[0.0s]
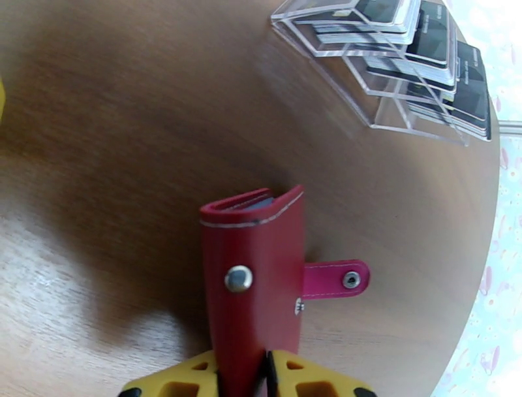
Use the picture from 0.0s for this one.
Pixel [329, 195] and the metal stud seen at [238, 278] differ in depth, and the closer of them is the metal stud seen at [238, 278].
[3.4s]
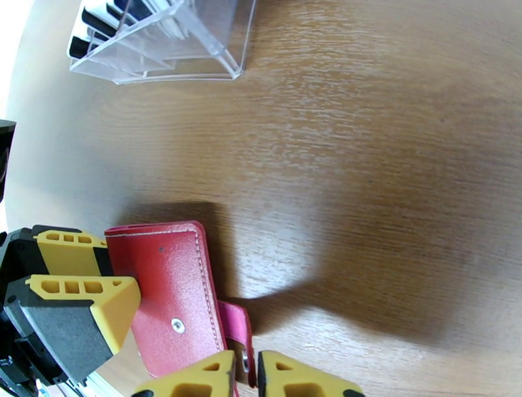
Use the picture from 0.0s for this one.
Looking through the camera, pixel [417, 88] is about 5 in away.
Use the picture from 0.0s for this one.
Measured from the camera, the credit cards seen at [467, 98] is 4 in away.
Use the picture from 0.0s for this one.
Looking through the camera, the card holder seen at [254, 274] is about 3 in away.
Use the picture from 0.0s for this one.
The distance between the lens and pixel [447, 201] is 9 in.
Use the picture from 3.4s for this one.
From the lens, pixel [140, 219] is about 6 in away.
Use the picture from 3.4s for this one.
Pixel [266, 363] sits 3 in from the camera.
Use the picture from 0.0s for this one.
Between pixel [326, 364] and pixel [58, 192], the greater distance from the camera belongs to pixel [326, 364].
